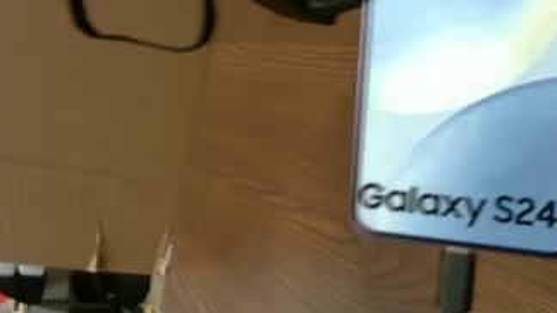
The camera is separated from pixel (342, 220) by 50 cm.
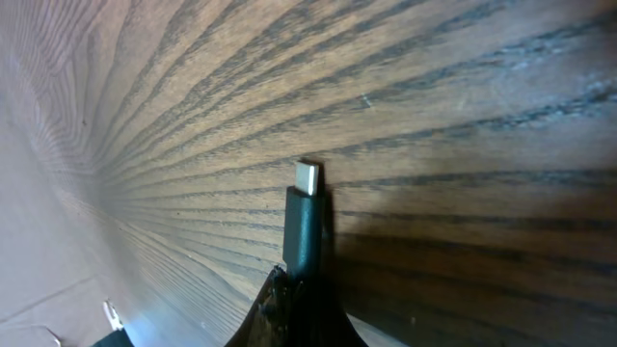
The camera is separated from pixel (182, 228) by 17 cm.
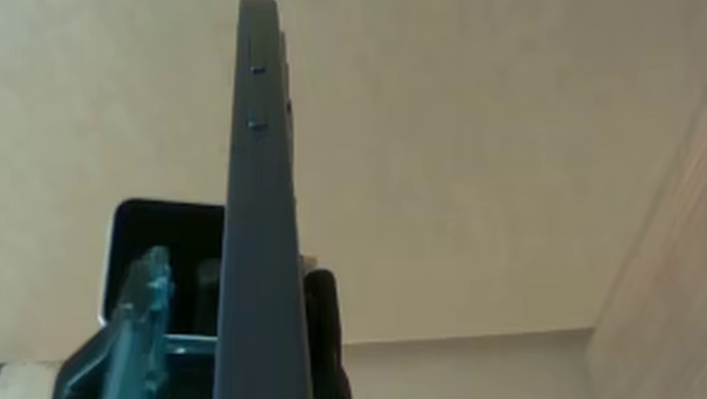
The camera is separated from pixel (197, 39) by 53 cm.
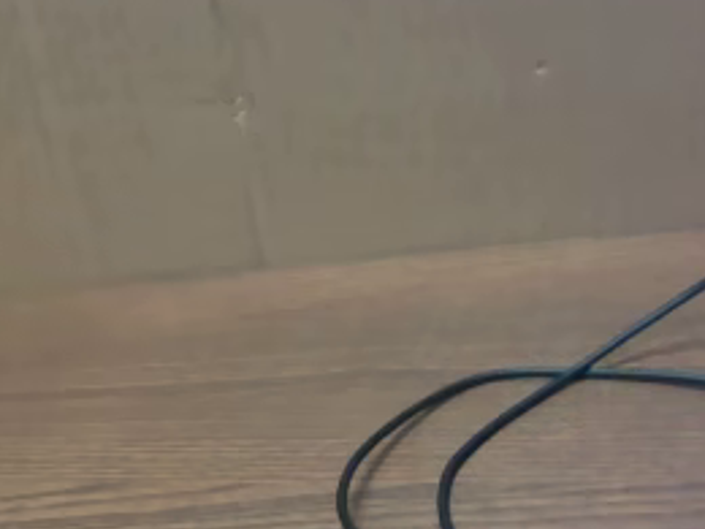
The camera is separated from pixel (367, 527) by 38 cm.
